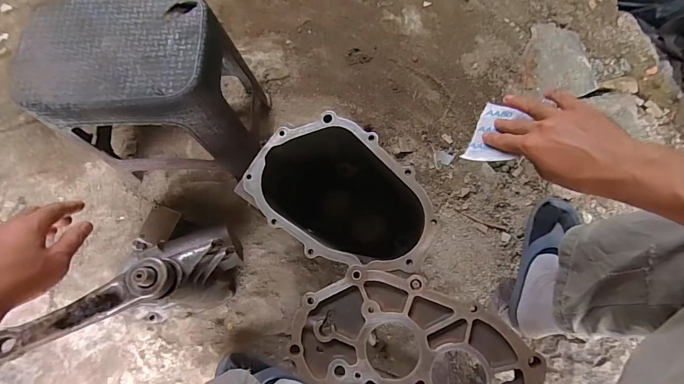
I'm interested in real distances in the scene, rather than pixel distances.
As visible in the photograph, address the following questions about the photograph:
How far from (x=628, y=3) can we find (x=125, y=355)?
155.8cm

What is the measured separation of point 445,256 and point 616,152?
404mm

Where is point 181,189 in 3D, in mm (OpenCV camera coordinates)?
(-334, -5, 729)

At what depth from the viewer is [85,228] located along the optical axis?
0.356m

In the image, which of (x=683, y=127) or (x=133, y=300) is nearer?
(x=133, y=300)

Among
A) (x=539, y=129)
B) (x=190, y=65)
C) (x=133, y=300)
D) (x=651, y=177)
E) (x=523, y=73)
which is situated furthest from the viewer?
(x=523, y=73)

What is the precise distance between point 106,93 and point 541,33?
83.2cm

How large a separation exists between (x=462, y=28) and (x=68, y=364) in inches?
41.80

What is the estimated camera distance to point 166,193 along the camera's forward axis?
73.1 centimetres

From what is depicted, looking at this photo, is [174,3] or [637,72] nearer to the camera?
[174,3]

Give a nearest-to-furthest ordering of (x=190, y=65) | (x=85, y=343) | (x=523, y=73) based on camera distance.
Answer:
1. (x=190, y=65)
2. (x=85, y=343)
3. (x=523, y=73)

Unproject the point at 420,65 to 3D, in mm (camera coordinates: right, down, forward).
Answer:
(178, -286, 789)

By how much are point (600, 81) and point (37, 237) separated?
3.259 ft

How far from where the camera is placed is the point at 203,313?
669 mm

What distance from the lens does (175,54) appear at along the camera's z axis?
1.598 ft

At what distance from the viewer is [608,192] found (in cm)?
31.1

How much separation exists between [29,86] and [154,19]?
0.623ft

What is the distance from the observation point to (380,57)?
2.608 ft

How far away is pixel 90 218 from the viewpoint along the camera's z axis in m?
0.716

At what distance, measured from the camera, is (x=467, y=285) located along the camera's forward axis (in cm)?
65.8

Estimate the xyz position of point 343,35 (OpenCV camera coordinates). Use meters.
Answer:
(0.004, -0.362, 0.807)

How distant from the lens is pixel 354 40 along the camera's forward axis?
803 millimetres

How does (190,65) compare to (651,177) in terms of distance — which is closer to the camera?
(651,177)
